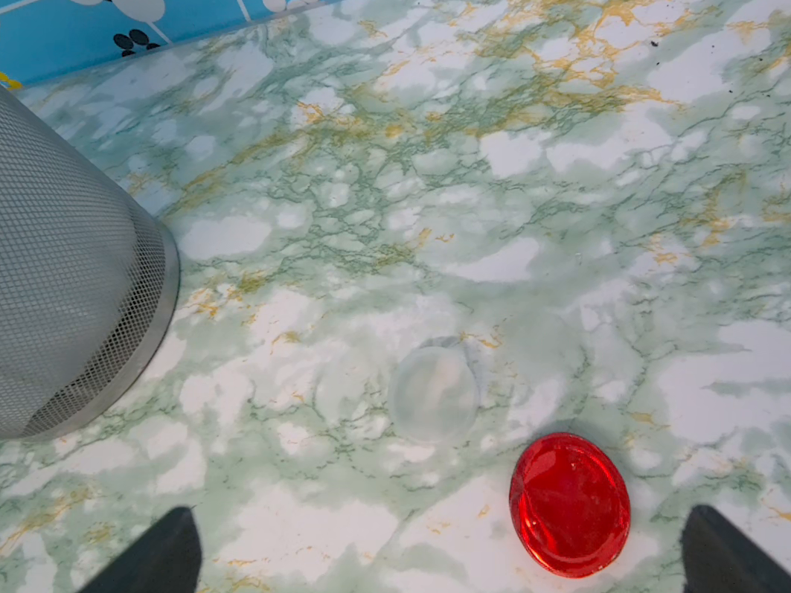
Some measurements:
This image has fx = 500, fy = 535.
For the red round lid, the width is 6.1 cm.
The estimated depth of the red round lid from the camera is 26.3 cm.
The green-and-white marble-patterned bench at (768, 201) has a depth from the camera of 32.2 cm.
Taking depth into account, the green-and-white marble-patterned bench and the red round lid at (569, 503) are 21.9 cm apart.
